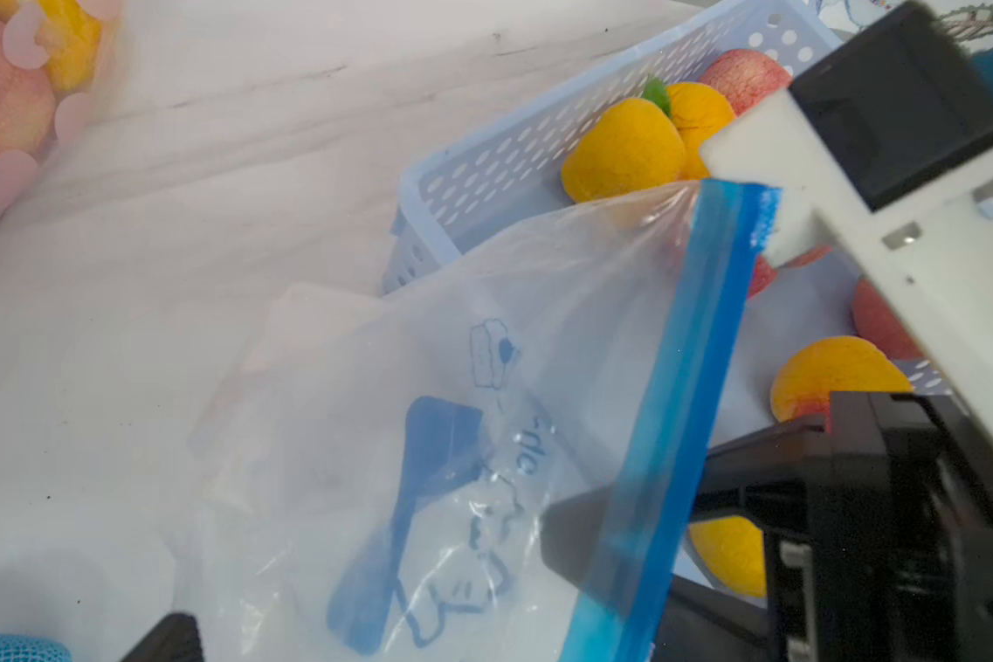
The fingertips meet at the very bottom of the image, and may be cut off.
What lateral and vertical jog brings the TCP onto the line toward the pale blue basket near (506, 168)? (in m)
right: 0.04 and up: 0.02
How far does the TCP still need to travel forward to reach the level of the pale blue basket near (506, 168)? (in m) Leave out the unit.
0.24
